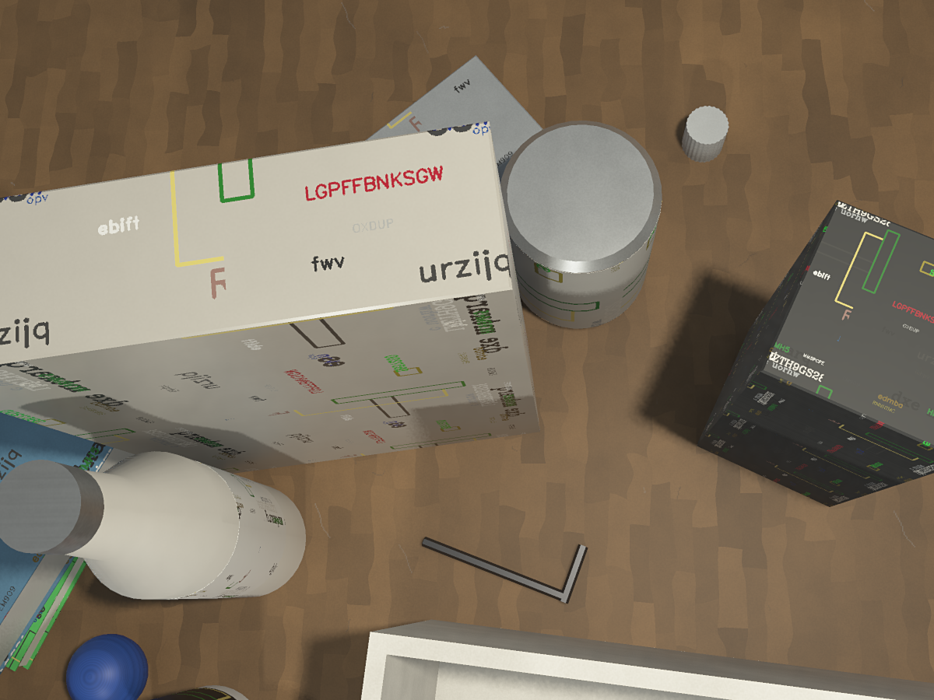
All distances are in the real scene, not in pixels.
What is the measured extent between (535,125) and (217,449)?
0.237 meters

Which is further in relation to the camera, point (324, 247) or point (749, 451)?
point (749, 451)

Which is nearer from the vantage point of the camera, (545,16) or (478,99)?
(478,99)

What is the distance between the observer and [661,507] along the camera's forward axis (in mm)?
540

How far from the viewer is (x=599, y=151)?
1.545 feet

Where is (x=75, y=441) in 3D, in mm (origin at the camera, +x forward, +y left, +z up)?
(530, 200, -47)

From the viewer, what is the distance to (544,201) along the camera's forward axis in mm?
468

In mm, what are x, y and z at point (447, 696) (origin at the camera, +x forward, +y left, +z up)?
(526, 10, -176)

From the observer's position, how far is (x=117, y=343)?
300mm

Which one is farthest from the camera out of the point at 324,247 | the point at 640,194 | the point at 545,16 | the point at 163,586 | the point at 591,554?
the point at 545,16

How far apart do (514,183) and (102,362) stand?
0.722ft

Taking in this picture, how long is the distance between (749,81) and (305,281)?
38.1 cm

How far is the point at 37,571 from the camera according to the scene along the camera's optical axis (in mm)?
525

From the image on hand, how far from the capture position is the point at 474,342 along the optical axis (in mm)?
347

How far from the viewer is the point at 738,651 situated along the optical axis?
20.47 inches

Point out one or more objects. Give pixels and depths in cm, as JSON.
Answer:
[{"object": "bottle", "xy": [156, 526], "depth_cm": 38.7}, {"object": "box", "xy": [272, 306], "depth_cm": 29.8}]

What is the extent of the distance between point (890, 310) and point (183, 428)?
277mm

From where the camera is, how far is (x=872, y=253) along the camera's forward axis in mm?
365
